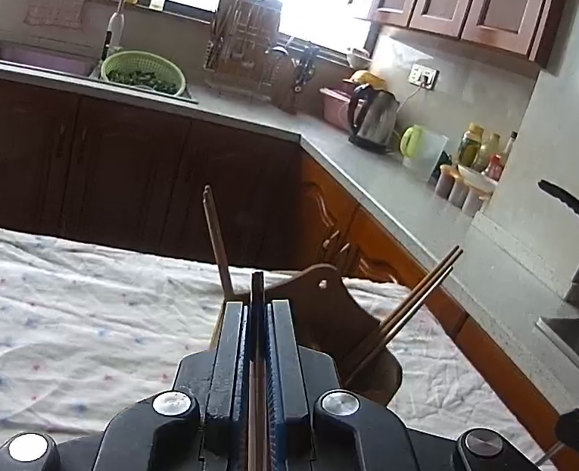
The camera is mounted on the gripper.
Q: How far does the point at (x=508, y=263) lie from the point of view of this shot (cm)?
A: 99.0 centimetres.
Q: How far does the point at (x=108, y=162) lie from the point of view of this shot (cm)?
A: 136.0 centimetres.
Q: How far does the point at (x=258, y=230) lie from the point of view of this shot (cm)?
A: 162.2 centimetres.
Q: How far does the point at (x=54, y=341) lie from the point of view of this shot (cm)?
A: 42.5 centimetres.
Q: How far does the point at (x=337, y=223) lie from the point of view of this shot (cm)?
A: 123.2 centimetres.
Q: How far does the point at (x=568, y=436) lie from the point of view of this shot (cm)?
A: 20.9 centimetres.
